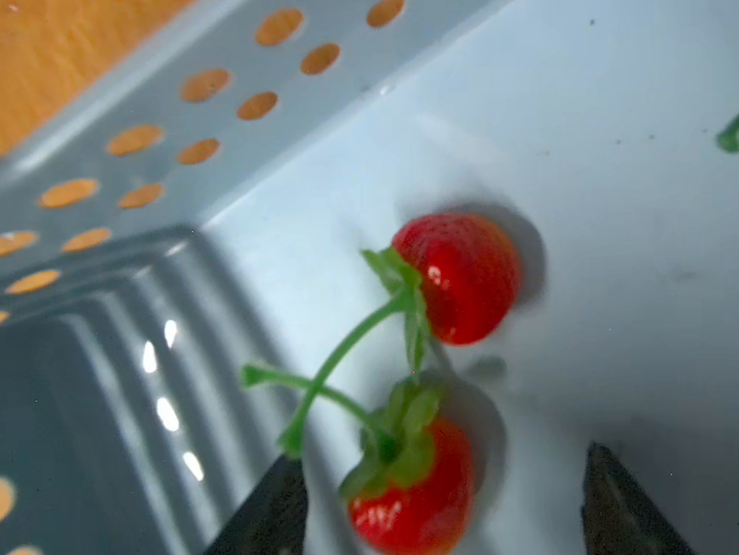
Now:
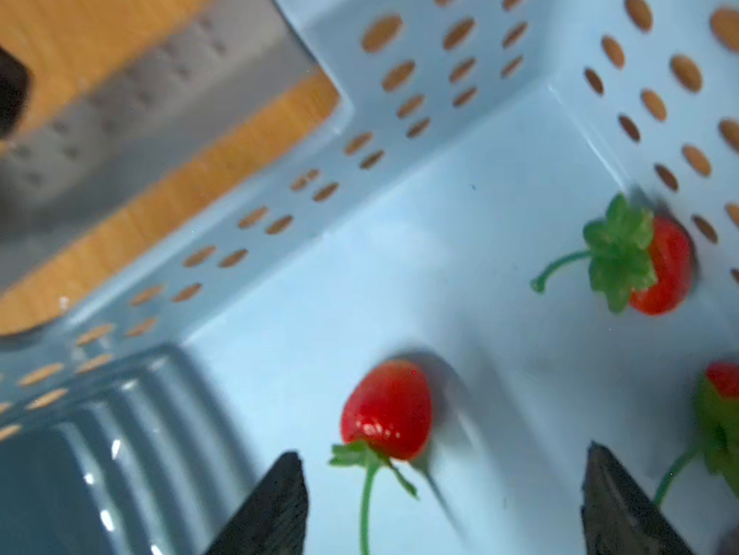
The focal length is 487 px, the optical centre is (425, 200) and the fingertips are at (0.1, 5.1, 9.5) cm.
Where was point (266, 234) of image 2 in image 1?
[301, 72]
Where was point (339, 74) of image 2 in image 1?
out of view
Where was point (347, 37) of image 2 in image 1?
out of view
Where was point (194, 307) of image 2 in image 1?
[212, 176]
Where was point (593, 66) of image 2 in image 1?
out of view
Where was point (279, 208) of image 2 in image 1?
[318, 22]
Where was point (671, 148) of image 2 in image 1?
out of view
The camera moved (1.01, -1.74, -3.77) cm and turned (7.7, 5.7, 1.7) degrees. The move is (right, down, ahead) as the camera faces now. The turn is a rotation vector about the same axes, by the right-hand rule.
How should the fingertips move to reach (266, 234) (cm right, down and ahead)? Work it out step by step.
Same point in image 1: (301, 72)
Lens distortion: small, but non-square pixels can throw off triangulation
Depth by eye ≈ 12.2 cm
Right of the camera = (x - centre x) * depth / focal length = (266 - 425) * 12.2 / 487 = -4.0 cm
Down from the camera = (y - centre y) * depth / focal length = (234 - 200) * 12.2 / 487 = 0.9 cm
Offset = (right, down, depth) - fingertips = (-4.0, 0.9, 12.2) - (0.1, 5.1, 9.5) = (-4.1, -4.2, 2.7) cm
If I closed now, would that point be between the fingertips? no
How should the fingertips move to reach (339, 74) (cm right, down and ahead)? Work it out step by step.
Same point in image 1: out of view, so can't triangulate
Depth by eye ≈ 8.6 cm
Right of the camera = (x - centre x) * depth / focal length = (339 - 425) * 8.6 / 487 = -1.5 cm
Down from the camera = (y - centre y) * depth / focal length = (74 - 200) * 8.6 / 487 = -2.2 cm
Offset = (right, down, depth) - fingertips = (-1.5, -2.2, 8.6) - (0.1, 5.1, 9.5) = (-1.6, -7.3, -0.9) cm
If I closed now, would that point be between the fingertips? no
